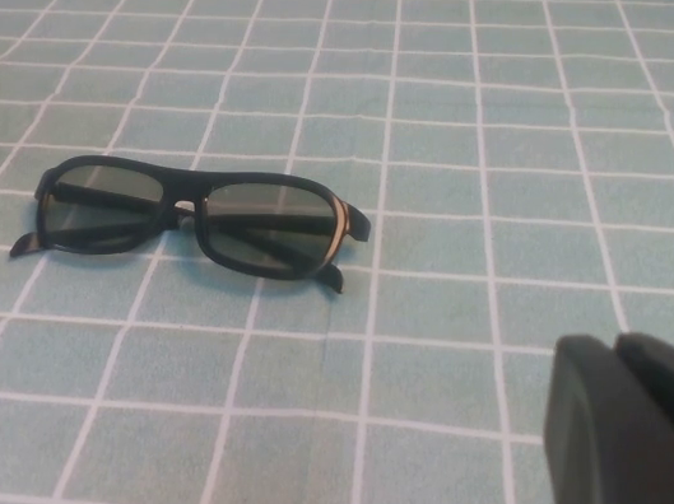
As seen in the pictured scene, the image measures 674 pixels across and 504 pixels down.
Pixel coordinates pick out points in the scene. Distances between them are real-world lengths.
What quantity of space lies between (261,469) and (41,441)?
7.7 cm

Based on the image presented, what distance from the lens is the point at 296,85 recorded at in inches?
17.44

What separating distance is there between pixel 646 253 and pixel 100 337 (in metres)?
0.229

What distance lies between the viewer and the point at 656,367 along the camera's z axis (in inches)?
4.09

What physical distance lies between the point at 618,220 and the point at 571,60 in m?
0.152

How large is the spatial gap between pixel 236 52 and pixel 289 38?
37 millimetres

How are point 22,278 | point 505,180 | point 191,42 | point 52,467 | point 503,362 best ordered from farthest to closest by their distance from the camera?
point 191,42, point 505,180, point 22,278, point 503,362, point 52,467

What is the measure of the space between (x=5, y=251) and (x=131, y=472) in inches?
5.35

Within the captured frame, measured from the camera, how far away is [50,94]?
43.9 centimetres

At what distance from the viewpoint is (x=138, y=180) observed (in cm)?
35.2

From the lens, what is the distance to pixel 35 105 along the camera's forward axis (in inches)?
16.96

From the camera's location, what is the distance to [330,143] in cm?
39.9

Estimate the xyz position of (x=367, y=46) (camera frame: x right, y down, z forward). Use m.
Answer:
(0.019, -0.129, 0.480)

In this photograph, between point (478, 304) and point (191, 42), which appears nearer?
point (478, 304)

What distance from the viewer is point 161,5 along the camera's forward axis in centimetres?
53.0

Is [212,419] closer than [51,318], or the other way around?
[212,419]

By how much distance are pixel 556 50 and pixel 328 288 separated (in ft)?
0.818

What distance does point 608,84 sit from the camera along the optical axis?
44.0cm

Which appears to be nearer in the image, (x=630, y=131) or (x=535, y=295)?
(x=535, y=295)

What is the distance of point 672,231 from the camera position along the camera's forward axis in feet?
1.130

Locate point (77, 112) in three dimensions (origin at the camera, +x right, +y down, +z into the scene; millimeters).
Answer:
(-145, -78, 424)

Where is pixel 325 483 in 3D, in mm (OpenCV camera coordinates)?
(-4, 75, 249)

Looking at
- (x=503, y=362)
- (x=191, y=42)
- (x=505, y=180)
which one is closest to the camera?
(x=503, y=362)
